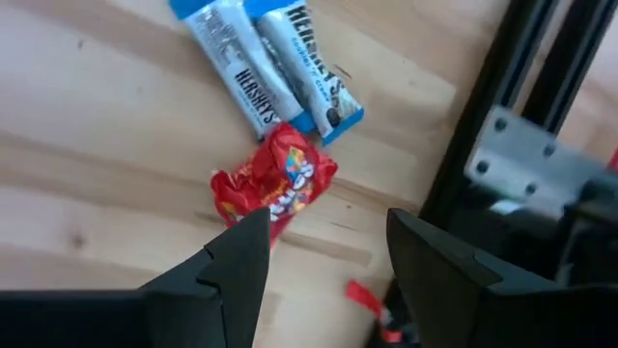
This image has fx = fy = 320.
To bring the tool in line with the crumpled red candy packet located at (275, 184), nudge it left.
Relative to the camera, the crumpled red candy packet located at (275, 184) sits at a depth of 7 inches.
